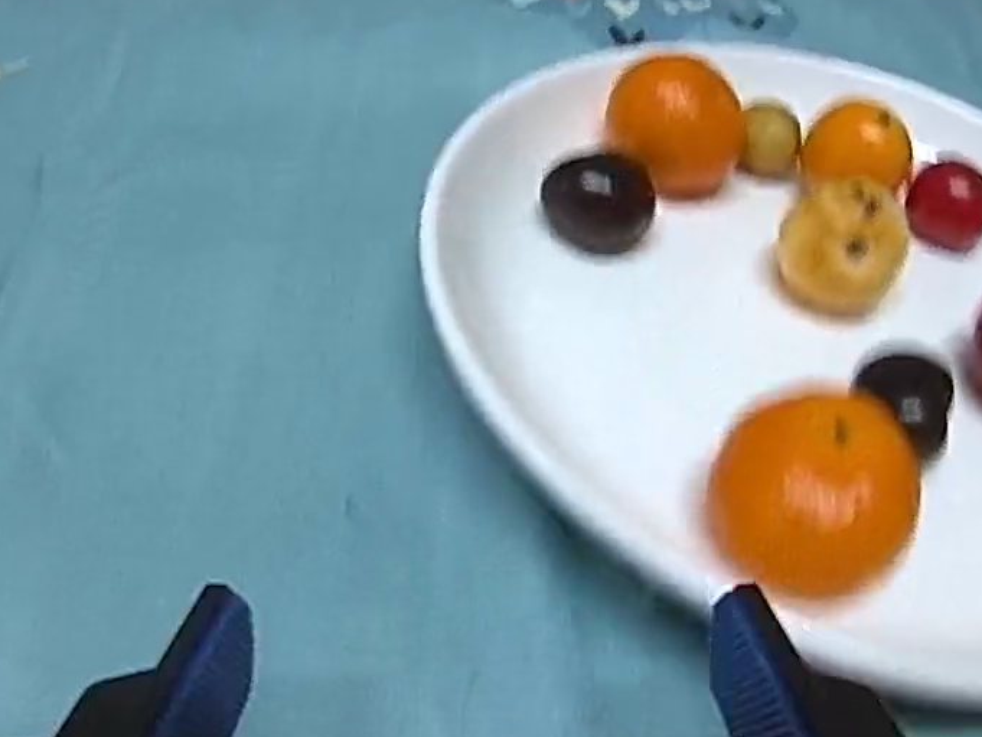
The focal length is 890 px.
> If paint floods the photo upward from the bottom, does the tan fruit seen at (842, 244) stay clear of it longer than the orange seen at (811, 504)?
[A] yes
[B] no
[A] yes
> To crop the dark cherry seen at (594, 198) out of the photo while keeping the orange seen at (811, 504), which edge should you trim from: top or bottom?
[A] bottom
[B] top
[B] top
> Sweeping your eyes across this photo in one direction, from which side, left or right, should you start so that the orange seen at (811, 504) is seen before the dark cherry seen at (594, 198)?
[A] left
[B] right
[B] right
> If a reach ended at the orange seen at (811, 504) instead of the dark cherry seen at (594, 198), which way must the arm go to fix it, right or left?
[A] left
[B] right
[A] left
